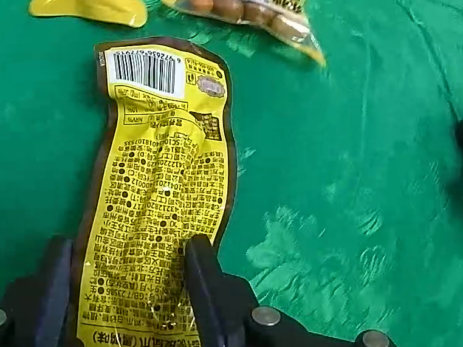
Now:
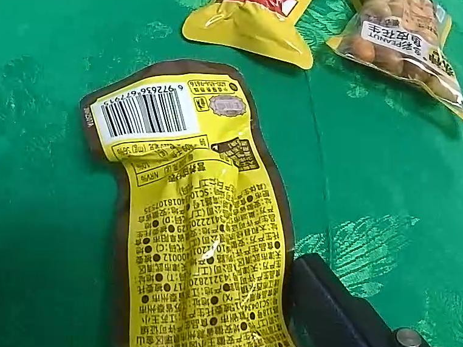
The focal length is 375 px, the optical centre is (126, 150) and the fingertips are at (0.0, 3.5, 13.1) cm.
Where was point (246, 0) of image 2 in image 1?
out of view
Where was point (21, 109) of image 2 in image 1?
out of view
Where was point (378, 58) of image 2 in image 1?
[217, 6]
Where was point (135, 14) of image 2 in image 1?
out of view
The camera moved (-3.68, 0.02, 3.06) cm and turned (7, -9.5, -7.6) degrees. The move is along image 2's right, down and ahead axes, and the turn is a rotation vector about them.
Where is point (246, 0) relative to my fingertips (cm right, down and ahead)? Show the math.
Same point in image 1: out of view, so can't triangulate
Depth by eye ~ 16.0 cm
Right of the camera ~ 5.6 cm
Down from the camera ~ -7.1 cm
Offset = (right, down, depth) - fingertips = (5.6, -7.1, 16.0) - (0.0, 3.5, 13.1) = (5.6, -10.6, 2.9) cm
Between the fingers? no
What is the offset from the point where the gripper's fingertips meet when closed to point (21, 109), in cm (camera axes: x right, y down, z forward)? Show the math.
Same point in image 1: out of view, so can't triangulate
Depth by eye ~ 14.9 cm
Right of the camera = (x - centre x) * depth / focal length = (21 - 126) * 14.9 / 375 = -4.2 cm
Down from the camera = (y - centre y) * depth / focal length = (109 - 150) * 14.9 / 375 = -1.6 cm
Offset = (right, down, depth) - fingertips = (-4.2, -1.6, 14.9) - (0.0, 3.5, 13.1) = (-4.2, -5.1, 1.8) cm
Between the fingers? no
